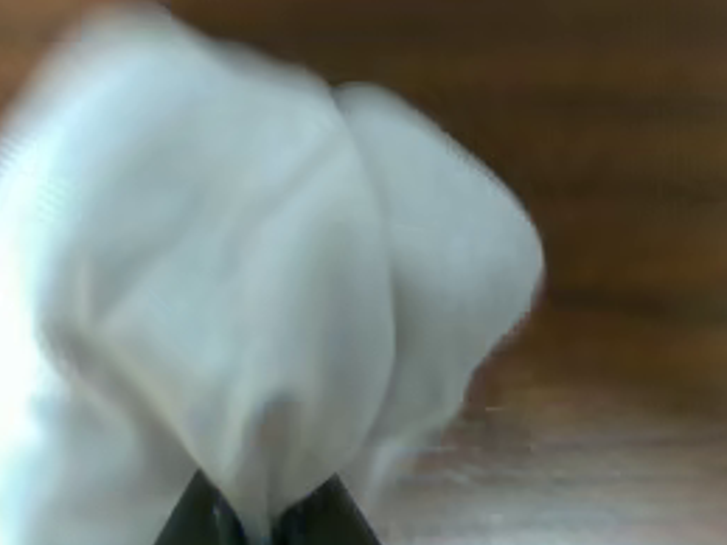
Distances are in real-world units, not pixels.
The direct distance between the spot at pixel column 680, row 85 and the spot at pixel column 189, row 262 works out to 0.069 meters.
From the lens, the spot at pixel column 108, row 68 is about 0.126 meters away.
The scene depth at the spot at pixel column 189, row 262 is 0.120 meters.
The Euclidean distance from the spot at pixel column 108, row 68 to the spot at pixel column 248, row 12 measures 0.022 meters.
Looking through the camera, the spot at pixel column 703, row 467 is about 0.126 meters away.
